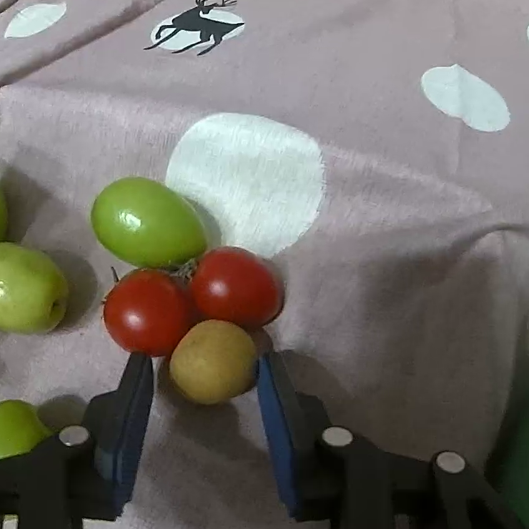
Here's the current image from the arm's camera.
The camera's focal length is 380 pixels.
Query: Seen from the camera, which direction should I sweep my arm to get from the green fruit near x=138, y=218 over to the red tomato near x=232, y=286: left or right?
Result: Right
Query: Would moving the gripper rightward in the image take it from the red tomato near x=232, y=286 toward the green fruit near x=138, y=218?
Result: No
